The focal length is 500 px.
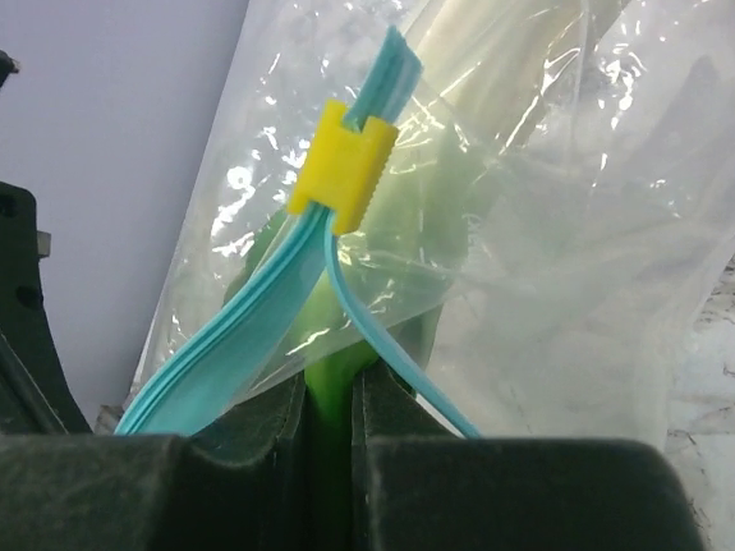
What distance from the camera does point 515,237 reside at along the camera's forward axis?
351 mm

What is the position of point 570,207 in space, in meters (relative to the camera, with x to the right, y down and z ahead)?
(0.134, -0.045, 0.334)

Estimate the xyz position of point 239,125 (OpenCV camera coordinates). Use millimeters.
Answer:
(-168, -196, 659)

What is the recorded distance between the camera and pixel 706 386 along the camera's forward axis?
259 millimetres

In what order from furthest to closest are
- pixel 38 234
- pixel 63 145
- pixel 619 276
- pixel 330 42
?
pixel 63 145
pixel 330 42
pixel 619 276
pixel 38 234

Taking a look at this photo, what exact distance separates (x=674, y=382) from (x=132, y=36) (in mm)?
729

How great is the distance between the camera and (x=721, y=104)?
0.293 meters

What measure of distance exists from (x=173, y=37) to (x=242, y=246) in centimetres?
35.6

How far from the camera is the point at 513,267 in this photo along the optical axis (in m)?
0.348

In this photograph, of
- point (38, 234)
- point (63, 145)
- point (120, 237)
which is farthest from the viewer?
point (120, 237)

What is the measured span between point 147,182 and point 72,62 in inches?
6.65

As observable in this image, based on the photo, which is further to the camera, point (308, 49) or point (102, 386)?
point (102, 386)

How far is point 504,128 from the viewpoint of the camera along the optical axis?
374 mm

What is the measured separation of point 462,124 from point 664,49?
13.5 cm

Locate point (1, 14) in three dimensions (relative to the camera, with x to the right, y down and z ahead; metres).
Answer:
(-0.417, -0.298, 0.564)

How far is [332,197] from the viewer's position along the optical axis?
0.352 feet

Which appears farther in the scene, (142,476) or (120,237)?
(120,237)

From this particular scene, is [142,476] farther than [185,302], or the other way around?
[185,302]

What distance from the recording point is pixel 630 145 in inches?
12.60

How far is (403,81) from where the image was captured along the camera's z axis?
0.354ft

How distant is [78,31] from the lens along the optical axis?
620 mm

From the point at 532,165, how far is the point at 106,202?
557 millimetres

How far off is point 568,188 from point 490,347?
0.389ft
